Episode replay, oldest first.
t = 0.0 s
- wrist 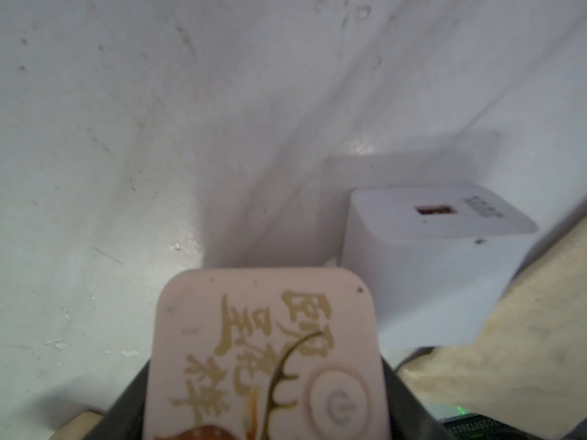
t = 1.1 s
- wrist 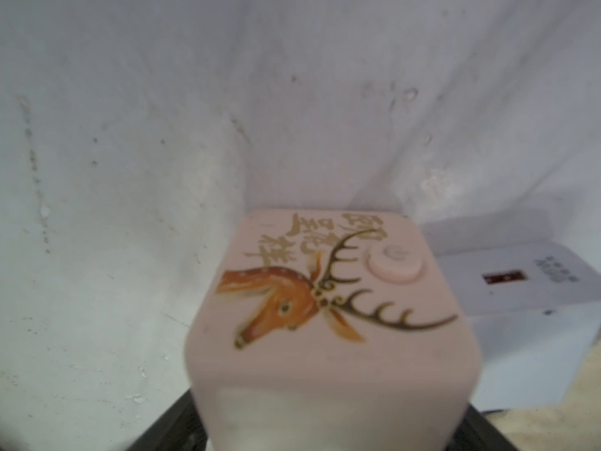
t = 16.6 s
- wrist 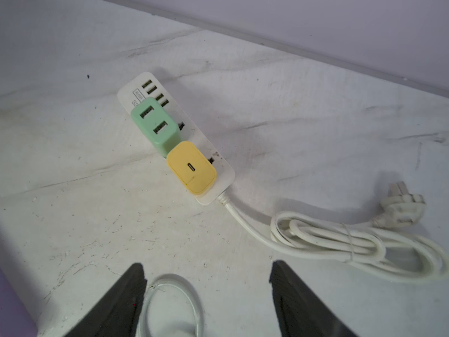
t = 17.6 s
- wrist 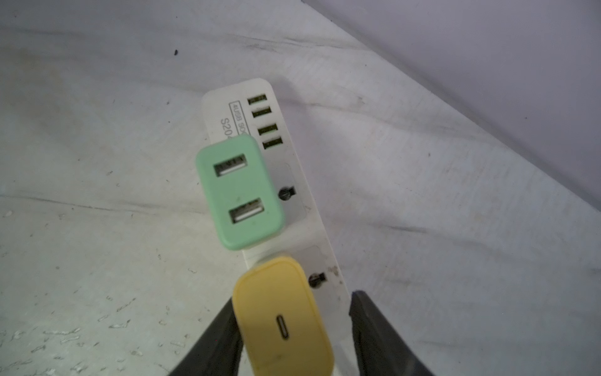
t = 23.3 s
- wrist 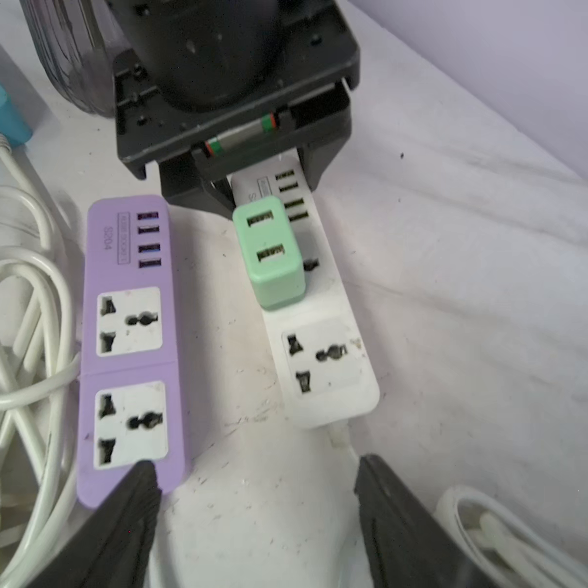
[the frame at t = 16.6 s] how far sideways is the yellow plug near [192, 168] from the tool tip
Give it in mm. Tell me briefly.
About 14 millimeters left.
